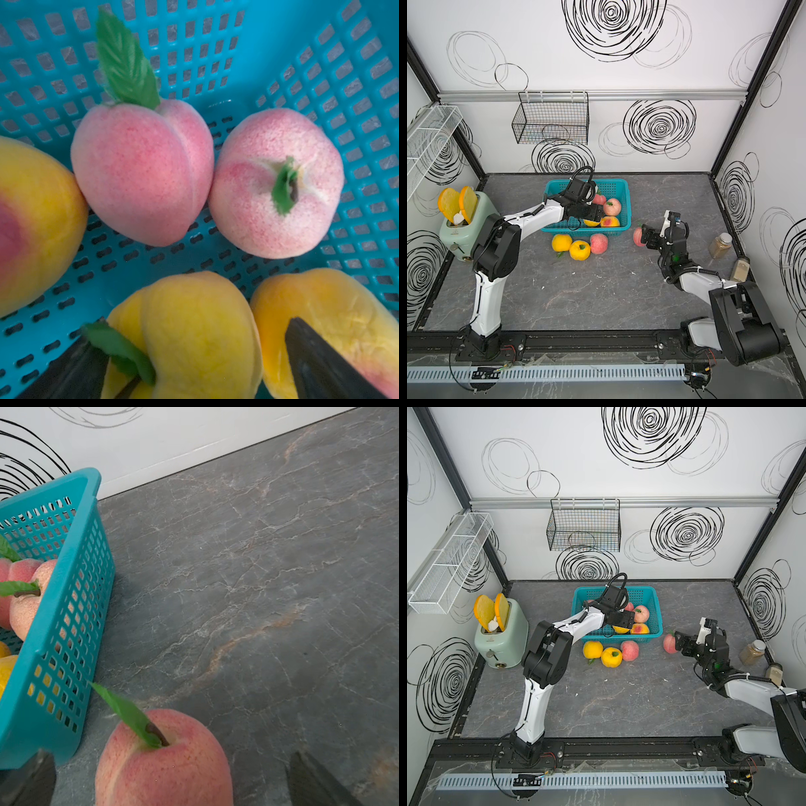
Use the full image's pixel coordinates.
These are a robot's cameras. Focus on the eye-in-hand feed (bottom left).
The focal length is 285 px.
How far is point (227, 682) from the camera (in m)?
0.21
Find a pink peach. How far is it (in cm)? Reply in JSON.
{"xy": [160, 775], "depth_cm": 13.0}
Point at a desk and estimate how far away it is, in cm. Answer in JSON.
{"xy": [346, 581], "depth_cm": 22.8}
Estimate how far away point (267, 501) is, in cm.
32.2
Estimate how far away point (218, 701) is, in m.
0.21
